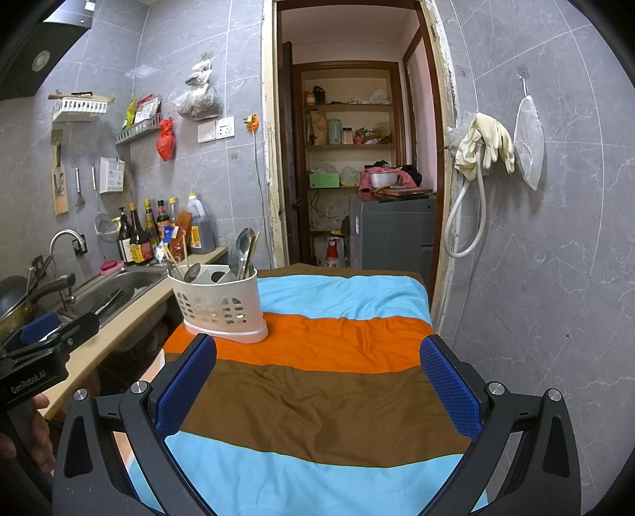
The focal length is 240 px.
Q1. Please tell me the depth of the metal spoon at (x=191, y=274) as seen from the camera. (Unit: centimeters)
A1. approximately 42.5 centimetres

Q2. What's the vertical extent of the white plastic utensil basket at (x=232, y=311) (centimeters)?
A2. approximately 11.4 centimetres

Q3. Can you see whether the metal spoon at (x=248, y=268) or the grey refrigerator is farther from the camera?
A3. the grey refrigerator

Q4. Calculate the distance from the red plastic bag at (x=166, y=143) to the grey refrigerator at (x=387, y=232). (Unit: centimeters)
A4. approximately 116.4 centimetres

